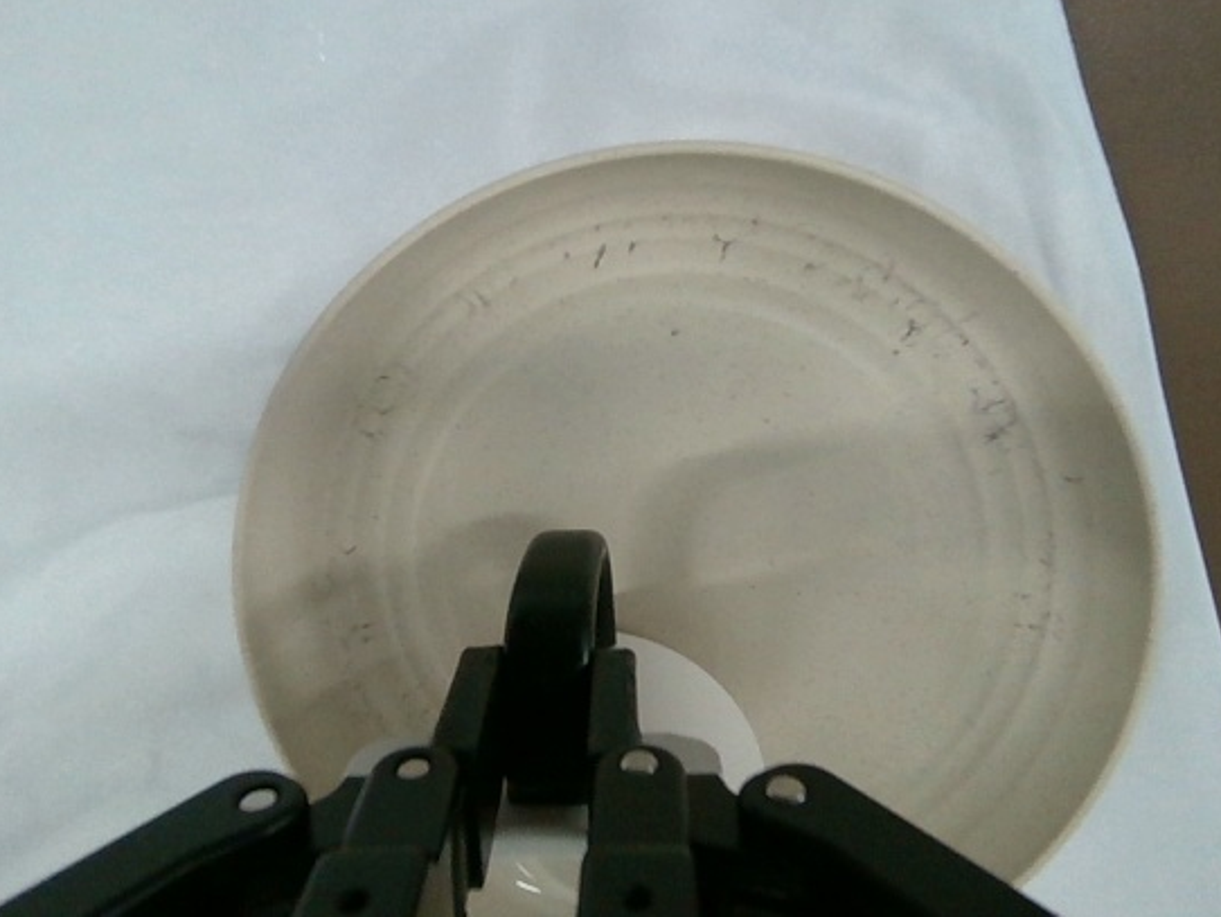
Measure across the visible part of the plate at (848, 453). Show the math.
True span: about 22.6 cm
Edge pixels: (257, 435), (1153, 546)
Apparent span = sqrt((1153 - 257)^2 + (546 - 435)^2) = 903 px
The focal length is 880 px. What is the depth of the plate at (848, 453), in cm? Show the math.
Depth = focal length * true span / apparent span = 880 * 22.6 / 903 = 22.0 cm
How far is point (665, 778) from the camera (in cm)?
11.4
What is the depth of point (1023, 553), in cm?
22.4
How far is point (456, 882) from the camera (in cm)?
11.6
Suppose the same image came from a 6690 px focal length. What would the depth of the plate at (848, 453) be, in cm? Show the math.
Depth = focal length * true span / apparent span = 6690 * 22.6 / 903 = 167.4 cm
